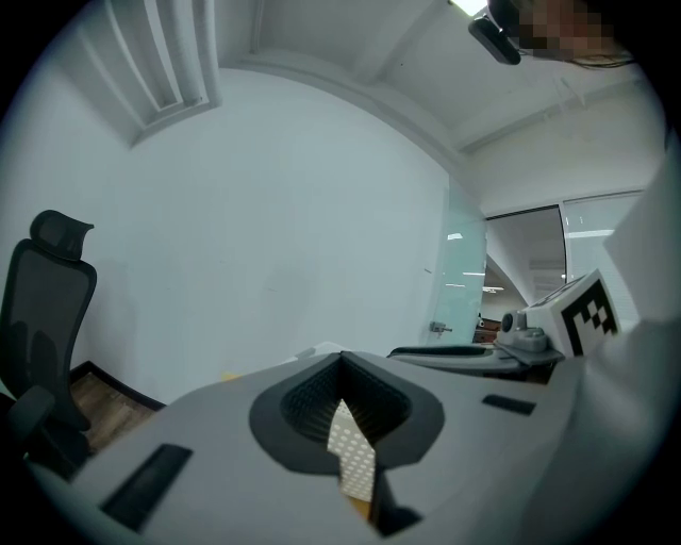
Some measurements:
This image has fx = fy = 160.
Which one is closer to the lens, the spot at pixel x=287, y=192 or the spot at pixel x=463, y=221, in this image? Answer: the spot at pixel x=287, y=192
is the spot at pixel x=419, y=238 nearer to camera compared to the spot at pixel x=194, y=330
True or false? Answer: false
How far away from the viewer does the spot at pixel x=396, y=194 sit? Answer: about 104 cm
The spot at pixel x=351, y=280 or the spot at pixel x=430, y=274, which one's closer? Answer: the spot at pixel x=351, y=280
